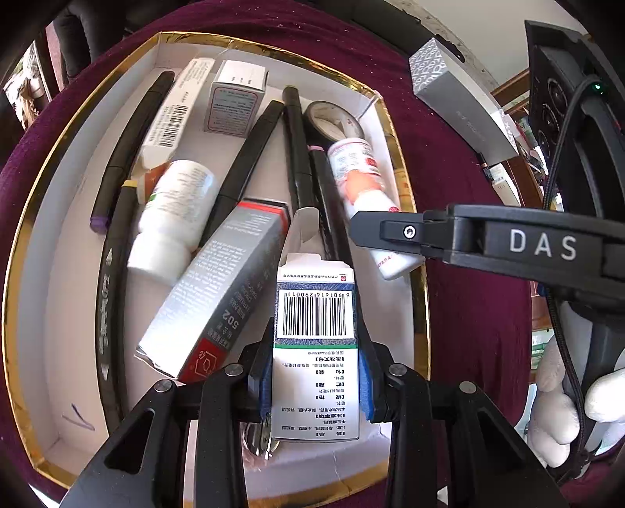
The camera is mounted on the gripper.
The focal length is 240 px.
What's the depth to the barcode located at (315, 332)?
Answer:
Approximately 3.6 inches.
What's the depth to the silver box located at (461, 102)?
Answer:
Approximately 12.0 inches.
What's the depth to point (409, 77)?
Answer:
Approximately 14.2 inches.
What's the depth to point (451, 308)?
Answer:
Approximately 8.4 inches.
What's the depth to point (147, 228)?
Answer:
Approximately 3.5 inches.
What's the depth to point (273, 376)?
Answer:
Approximately 3.4 inches.
